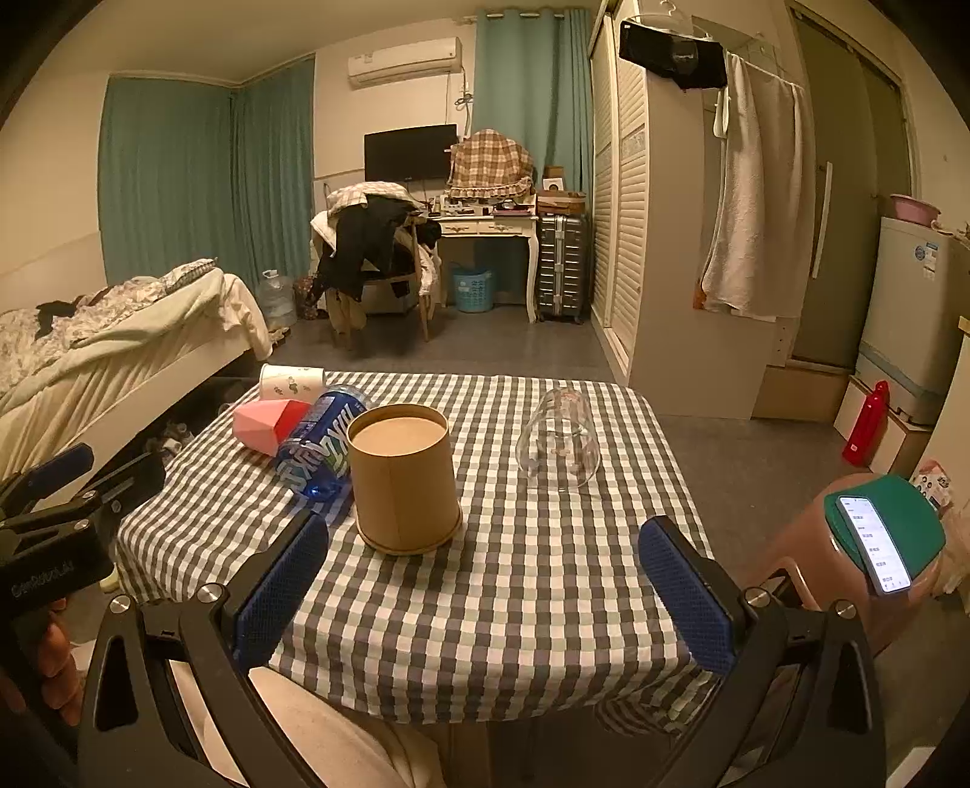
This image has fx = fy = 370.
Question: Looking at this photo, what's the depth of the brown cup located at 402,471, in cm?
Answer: 23.5 centimetres.

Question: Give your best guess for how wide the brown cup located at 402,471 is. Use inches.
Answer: 2.9 inches.

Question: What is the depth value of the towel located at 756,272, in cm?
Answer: 99.2 centimetres.

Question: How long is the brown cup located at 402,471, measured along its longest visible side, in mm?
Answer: 115 millimetres.

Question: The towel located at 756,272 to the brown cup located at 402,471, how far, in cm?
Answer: 135.8 centimetres.

